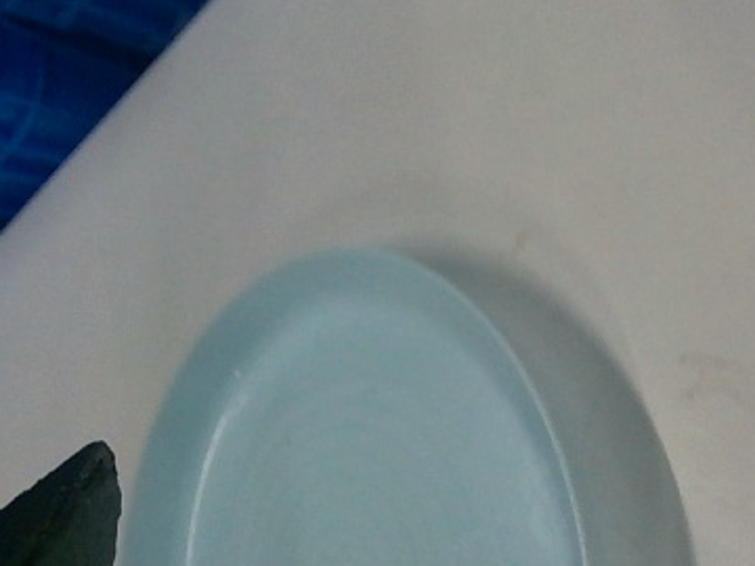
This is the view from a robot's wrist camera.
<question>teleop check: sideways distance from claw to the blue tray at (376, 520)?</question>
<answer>left 1.4 cm</answer>
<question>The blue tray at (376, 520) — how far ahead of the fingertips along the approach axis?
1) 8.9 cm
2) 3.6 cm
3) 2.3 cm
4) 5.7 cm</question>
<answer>1)</answer>
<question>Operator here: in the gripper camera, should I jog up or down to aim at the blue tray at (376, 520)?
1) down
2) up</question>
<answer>1)</answer>
